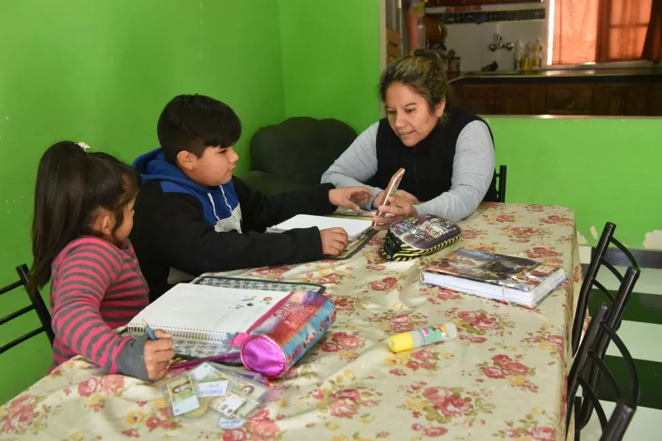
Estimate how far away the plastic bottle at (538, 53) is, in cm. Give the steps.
Edge pixels: (537, 38), (536, 69)
Real size parallel to the image plane ≈ 25.0 cm
Apparent size = √((537 - 536)² + (69 - 38)²) = 31 px
Focal length ≈ 600 px
Distance from the camera = focal length × real size / apparent size = 600 × 25.0 / 31 = 483.9 cm
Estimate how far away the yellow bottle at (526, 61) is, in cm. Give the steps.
Edge pixels: (526, 48), (525, 71)
Real size parallel to the image plane ≈ 17.8 cm
Apparent size = √((526 - 525)² + (71 - 48)²) = 23 px
Distance from the camera = focal length × real size / apparent size = 600 × 17.8 / 23 = 464.3 cm
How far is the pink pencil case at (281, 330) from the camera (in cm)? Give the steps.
Edge pixels: (249, 370), (326, 296)
Real size parallel to the image plane ≈ 18.7 cm
Apparent size = √((326 - 249)² + (370 - 296)²) = 107 px
Distance from the camera = focal length × real size / apparent size = 600 × 18.7 / 107 = 104.9 cm
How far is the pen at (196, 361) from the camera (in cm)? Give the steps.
Edge pixels: (171, 364), (240, 359)
Real size parallel to the image plane ≈ 12.3 cm
Apparent size = √((240 - 171)² + (364 - 359)²) = 69 px
Distance from the camera = focal length × real size / apparent size = 600 × 12.3 / 69 = 107.0 cm
